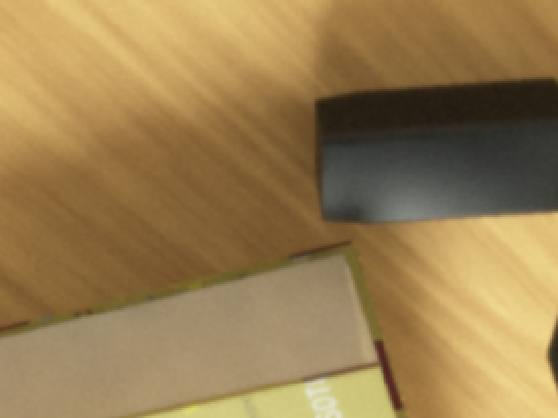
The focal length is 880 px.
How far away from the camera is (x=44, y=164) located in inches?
5.09

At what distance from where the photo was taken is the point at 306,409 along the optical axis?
0.403 ft

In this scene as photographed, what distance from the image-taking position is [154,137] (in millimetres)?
128

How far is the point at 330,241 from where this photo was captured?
0.462ft

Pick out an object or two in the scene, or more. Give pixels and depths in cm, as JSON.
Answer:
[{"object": "plug", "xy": [493, 148], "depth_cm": 11.7}]

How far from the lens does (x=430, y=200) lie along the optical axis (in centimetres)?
12.1

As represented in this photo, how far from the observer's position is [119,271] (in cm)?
14.2
